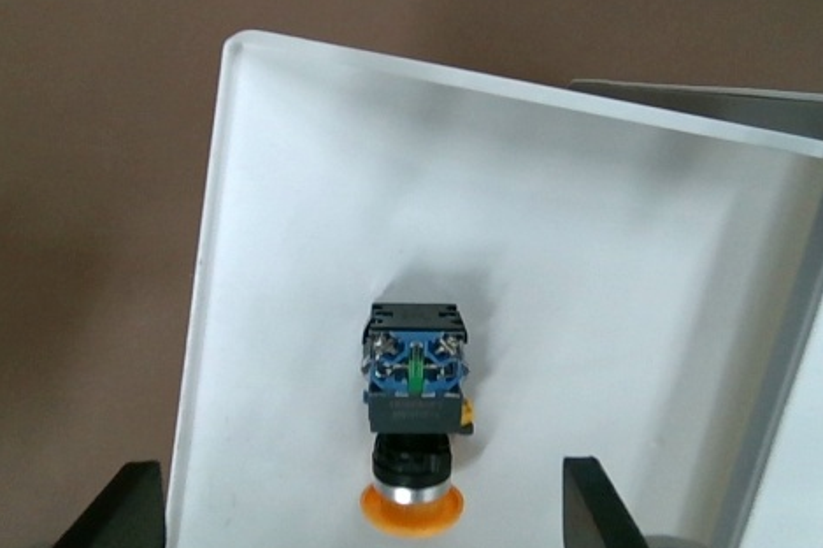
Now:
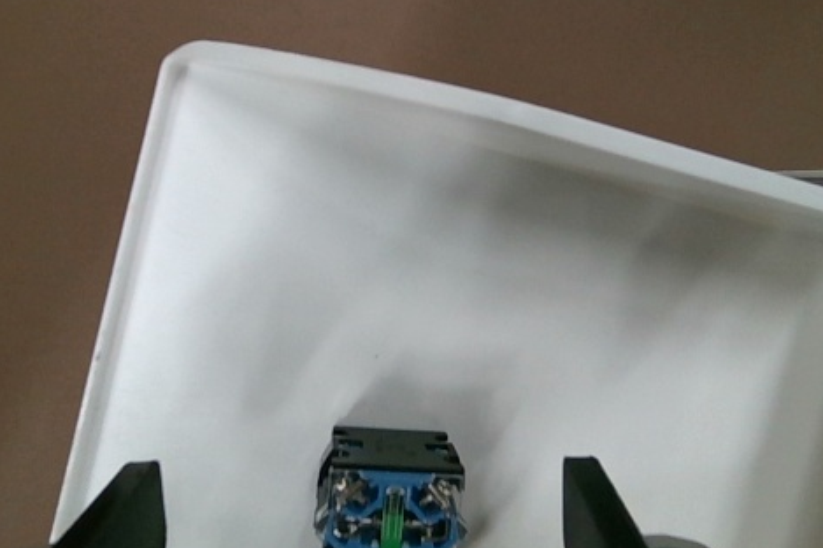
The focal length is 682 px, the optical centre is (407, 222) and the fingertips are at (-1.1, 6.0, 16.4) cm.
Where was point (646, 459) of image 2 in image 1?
[610, 317]
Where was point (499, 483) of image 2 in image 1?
[498, 340]
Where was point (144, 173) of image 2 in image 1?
[219, 128]
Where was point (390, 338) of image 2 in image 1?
[412, 237]
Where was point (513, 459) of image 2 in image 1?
[508, 321]
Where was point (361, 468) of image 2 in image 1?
[392, 330]
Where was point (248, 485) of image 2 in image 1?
[314, 347]
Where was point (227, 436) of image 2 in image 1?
[295, 313]
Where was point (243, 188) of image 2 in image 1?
[295, 134]
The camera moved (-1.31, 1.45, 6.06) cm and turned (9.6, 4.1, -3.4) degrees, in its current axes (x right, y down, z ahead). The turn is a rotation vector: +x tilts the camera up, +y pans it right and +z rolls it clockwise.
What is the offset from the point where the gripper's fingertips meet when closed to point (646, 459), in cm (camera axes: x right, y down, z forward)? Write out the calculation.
Same point in image 1: (610, 317)
Lens distortion: small
Without the rotation = (610, 317) rotated by (-9.6, -4.1, 3.4) degrees = (555, 445)
Shift in x = 555 - 646 = -91 px
Pixels from centre = 555 - 407 = 148 px
Depth = (focal length · move right - pixels from centre · move ahead) / shift = (682 · (-1.31) - 148 · 6.06) / (-91) = (-893.42 - 896.88) / (-91) = -1790.3 / (-91) = 19.7 cm
Right of the camera = (x - centre x) · depth / focal length = (646 - 407) · 19.7 / 682 = 6.9 cm
Down from the camera = (y - centre y) · depth / focal length = (459 - 222) · 19.7 / 682 = 6.8 cm
From the fingertips = (right, down, depth) - fingertips = (6.9, 6.8, 19.7) - (-1.1, 6.0, 16.4) = (8.0, 0.8, 3.3) cm
Between the fingers? no
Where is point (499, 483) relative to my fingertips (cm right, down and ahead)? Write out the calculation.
Same point in image 1: (498, 340)
Lens distortion: small
Without the rotation = (498, 340) rotated by (-9.6, -4.1, 3.4) degrees = (441, 465)
Shift in x = 441 - 499 = -58 px
Pixels from centre = 441 - 407 = 34 px
Depth = (focal length · move right - pixels from centre · move ahead) / shift = (682 · (-1.31) - 34 · 6.06) / (-58) = (-893.42 - 206.04) / (-58) = -1099.46 / (-58) = 19.0 cm
Right of the camera = (x - centre x) · depth / focal length = (499 - 407) · 19.0 / 682 = 2.6 cm
Down from the camera = (y - centre y) · depth / focal length = (483 - 222) · 19.0 / 682 = 7.3 cm
From the fingertips = (right, down, depth) - fingertips = (2.6, 7.3, 19.0) - (-1.1, 6.0, 16.4) = (3.7, 1.3, 2.6) cm
Between the fingers? no
